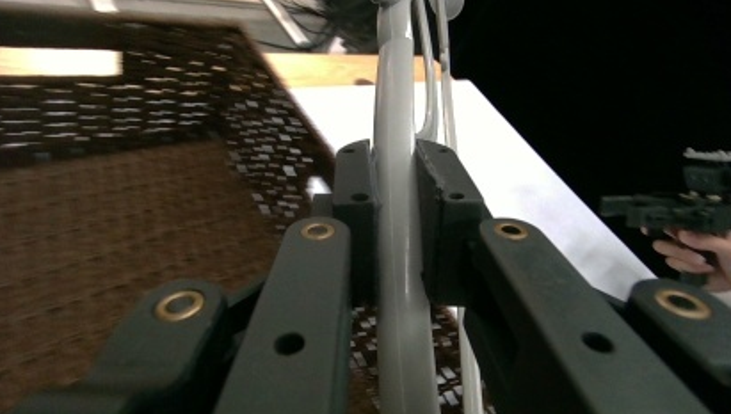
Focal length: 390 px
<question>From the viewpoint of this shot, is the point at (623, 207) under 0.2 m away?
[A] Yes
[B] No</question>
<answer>B</answer>
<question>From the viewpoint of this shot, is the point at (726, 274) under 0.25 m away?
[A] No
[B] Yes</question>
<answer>A</answer>
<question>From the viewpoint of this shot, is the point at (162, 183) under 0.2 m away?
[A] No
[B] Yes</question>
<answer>A</answer>
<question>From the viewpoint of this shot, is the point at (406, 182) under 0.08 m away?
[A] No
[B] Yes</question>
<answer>A</answer>
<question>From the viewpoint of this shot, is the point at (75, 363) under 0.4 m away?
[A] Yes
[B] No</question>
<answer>A</answer>
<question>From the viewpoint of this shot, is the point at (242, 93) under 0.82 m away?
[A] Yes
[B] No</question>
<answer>A</answer>
